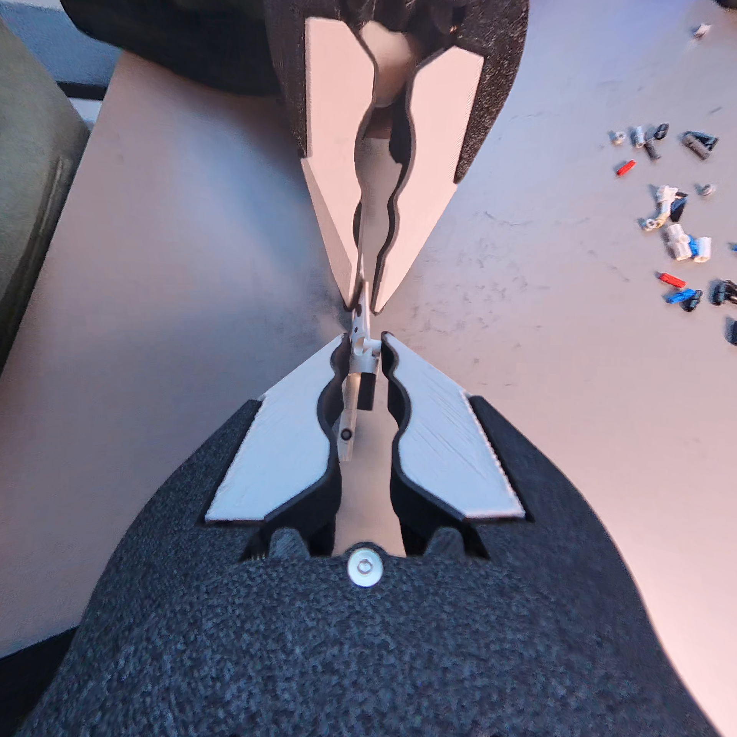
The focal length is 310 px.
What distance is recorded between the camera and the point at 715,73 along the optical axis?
10.44 inches

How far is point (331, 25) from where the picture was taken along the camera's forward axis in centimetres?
10.7

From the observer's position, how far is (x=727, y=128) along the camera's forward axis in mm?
250

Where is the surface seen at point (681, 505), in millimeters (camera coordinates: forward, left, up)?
(173, -175, -77)

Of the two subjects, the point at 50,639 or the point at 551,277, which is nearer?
the point at 50,639

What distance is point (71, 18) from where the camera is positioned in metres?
0.216

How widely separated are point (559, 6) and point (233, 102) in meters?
0.297

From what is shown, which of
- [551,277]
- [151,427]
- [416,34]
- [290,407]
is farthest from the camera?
[551,277]

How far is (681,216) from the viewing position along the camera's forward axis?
0.736ft

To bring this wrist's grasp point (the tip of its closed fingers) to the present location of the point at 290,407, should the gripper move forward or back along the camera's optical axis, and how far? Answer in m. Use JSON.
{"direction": "back", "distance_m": 0.061}

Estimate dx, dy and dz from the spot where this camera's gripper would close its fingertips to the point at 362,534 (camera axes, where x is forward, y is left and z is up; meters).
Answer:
(0.004, 0.003, -0.098)

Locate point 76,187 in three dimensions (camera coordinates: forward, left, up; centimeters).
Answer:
(18.9, 17.9, 11.1)

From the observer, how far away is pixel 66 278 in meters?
0.176

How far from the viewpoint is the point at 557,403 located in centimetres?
18.2

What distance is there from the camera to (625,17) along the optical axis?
0.899 feet

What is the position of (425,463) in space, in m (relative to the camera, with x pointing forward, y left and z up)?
(0.075, -0.014, -0.023)

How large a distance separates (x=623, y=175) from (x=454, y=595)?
0.310 m

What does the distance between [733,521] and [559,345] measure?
13.4cm

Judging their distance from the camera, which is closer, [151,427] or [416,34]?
[416,34]

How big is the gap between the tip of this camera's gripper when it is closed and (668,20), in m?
0.421

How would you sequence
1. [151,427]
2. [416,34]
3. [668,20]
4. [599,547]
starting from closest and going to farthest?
[599,547] → [416,34] → [151,427] → [668,20]

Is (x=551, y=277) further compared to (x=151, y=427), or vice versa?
(x=551, y=277)

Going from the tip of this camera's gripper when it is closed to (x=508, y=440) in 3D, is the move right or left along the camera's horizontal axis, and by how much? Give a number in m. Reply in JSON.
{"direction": "right", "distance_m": 0.037}

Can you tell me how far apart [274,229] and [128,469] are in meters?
0.156

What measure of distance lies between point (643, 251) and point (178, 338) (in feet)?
1.005

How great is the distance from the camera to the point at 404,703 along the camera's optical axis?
39 mm

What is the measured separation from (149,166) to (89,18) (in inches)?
4.77
